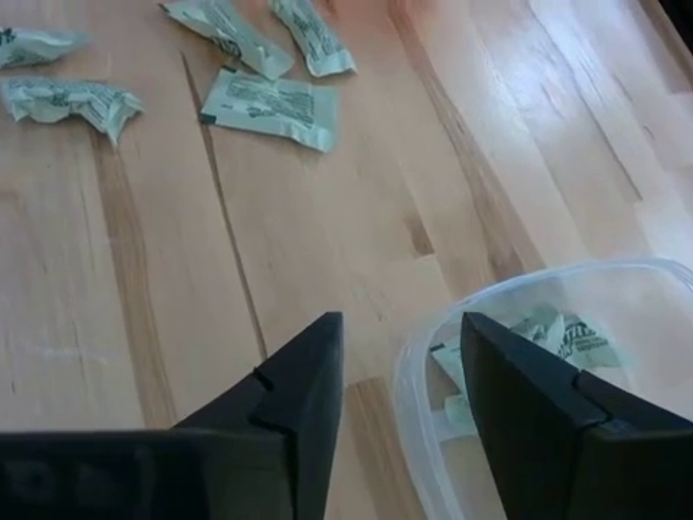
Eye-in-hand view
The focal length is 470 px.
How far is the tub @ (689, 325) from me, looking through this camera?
24 cm
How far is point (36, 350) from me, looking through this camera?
16 cm
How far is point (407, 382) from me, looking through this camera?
19 cm
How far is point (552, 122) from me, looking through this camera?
27 cm
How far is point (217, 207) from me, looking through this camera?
20 cm
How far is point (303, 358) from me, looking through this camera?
8 cm
